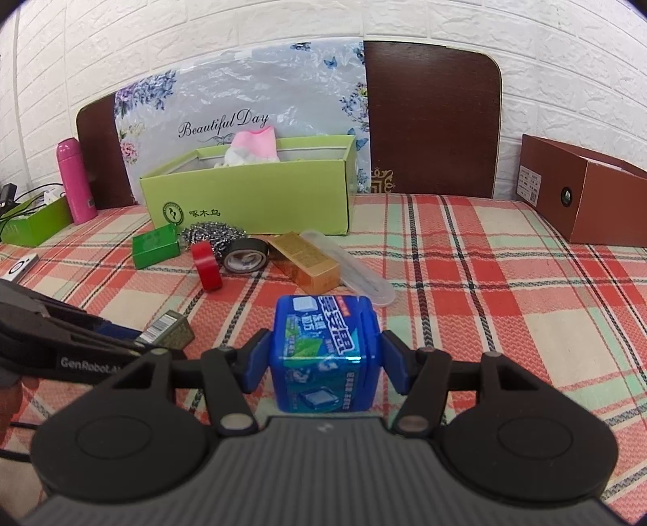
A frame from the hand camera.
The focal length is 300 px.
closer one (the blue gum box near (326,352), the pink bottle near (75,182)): the blue gum box
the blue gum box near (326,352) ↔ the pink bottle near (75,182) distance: 0.68 m
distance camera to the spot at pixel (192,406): 0.17 m
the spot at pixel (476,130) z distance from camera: 0.39 m
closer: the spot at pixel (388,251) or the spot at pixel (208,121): the spot at pixel (388,251)
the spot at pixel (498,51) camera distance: 0.33 m
